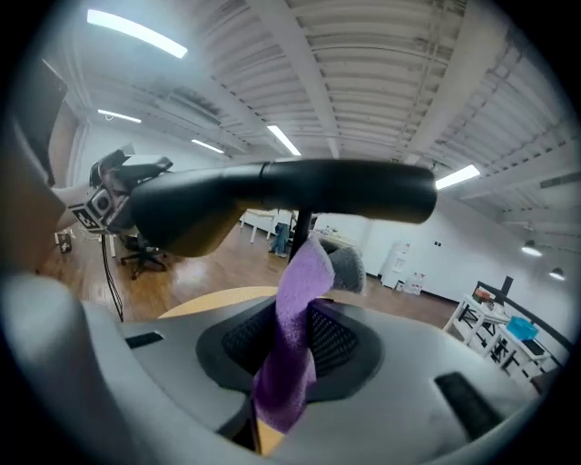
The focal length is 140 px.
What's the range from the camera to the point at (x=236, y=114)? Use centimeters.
About 221.9cm.
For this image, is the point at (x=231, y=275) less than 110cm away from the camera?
No.
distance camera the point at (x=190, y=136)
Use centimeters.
Depth: 351.6cm.
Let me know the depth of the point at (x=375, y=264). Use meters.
The point at (x=375, y=264) sits about 3.026m away.
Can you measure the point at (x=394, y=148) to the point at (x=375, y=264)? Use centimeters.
Best guess: 271.6cm.
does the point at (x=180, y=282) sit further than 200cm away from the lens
No.
